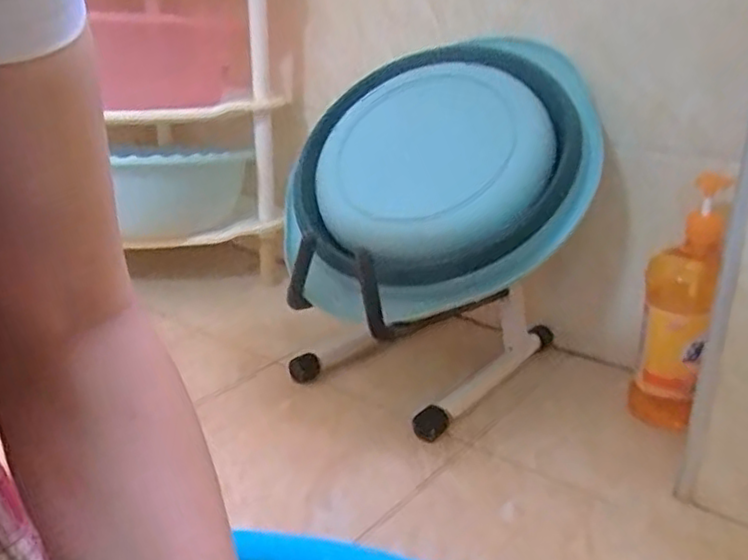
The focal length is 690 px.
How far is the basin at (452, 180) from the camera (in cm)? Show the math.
Edge pixels: (313, 178), (601, 178)
True size ≈ 32.6 cm
Size in the image = 601 - 313 = 288 px
Distance from the camera = focal length · true size / size in the image = 690 · 32.6 / 288 = 78.1 cm
